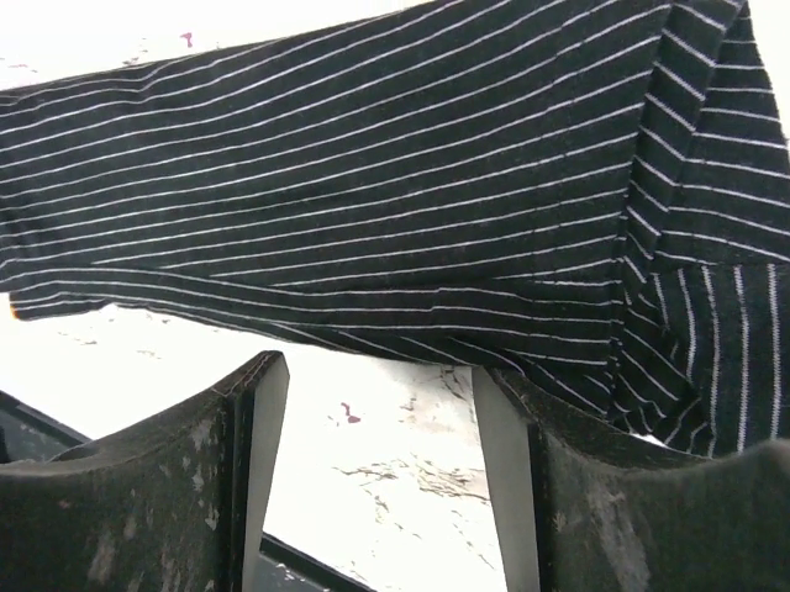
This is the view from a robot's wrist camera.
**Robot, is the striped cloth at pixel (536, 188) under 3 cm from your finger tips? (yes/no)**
No

